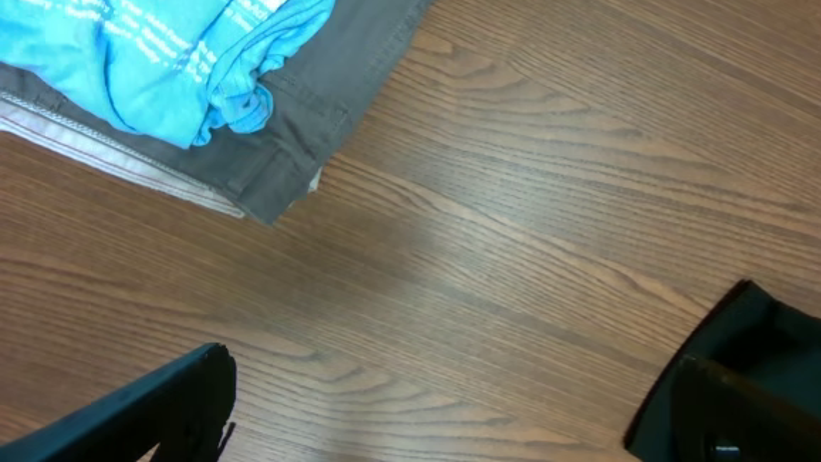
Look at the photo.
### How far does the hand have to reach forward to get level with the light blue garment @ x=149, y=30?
Approximately 22.4cm.

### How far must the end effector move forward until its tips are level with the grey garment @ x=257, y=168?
21.1cm forward.

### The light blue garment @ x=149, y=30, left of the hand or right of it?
Left, I think.

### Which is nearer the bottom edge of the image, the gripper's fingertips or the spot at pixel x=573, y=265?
The gripper's fingertips are nearer the bottom of the image than the spot at pixel x=573, y=265.

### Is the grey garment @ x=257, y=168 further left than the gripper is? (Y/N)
Y.

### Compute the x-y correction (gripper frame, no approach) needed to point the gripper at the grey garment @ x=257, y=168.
Move 13.0cm left and 3.8cm down.

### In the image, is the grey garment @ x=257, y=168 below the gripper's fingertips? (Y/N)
N.

